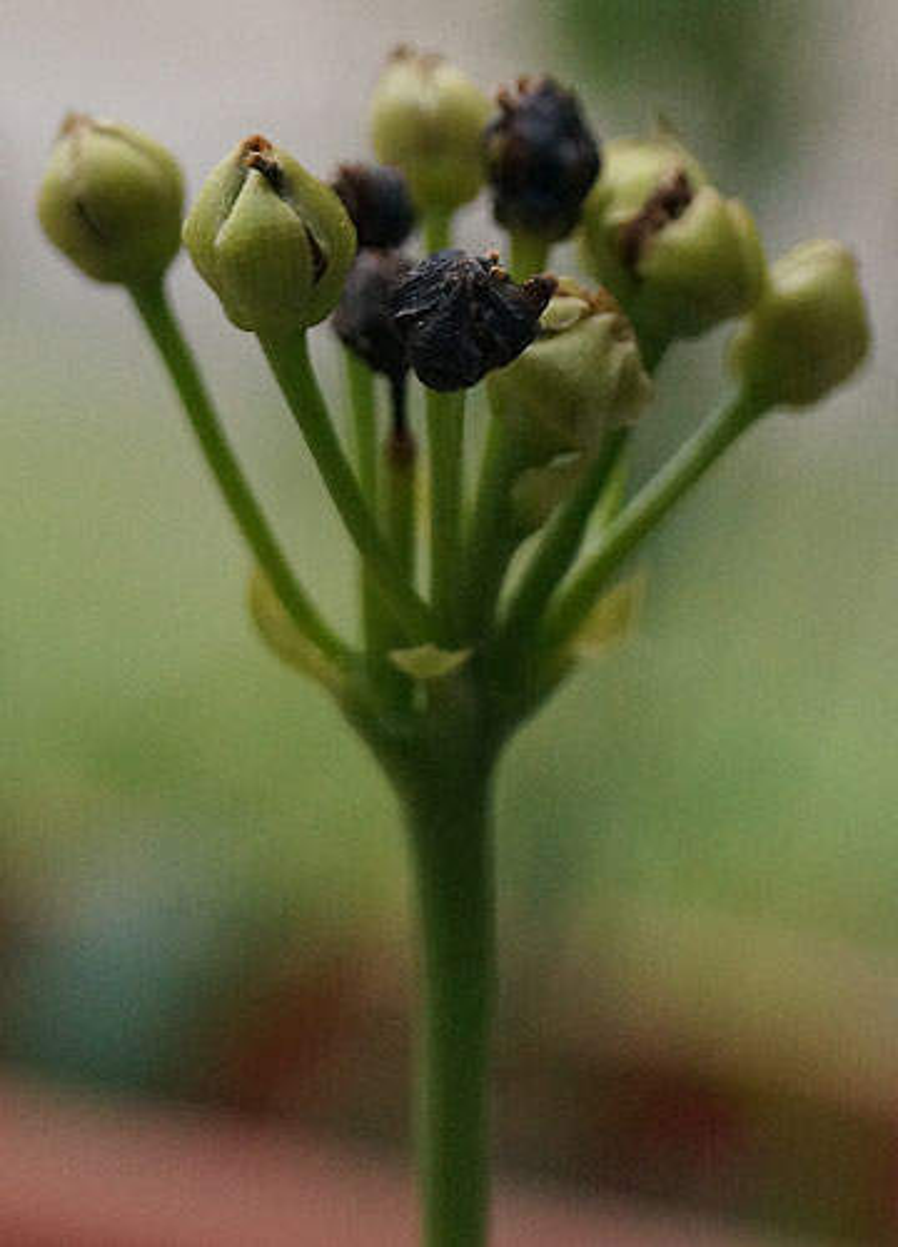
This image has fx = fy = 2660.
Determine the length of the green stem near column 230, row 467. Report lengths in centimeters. 1.5
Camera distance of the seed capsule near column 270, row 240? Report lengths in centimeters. 8.5
